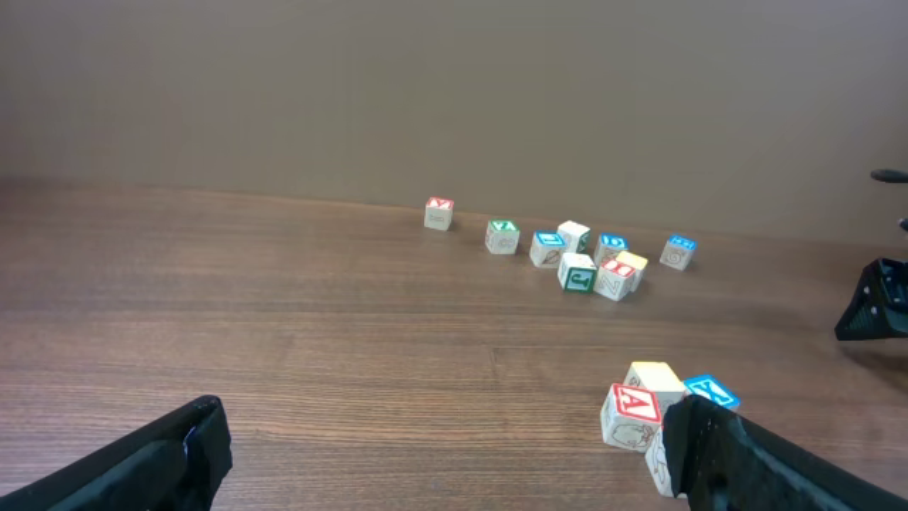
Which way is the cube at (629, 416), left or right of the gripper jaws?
Right.
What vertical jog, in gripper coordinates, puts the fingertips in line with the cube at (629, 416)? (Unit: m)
Down 0.151 metres.
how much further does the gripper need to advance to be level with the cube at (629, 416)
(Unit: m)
Roughly 0.151 metres.
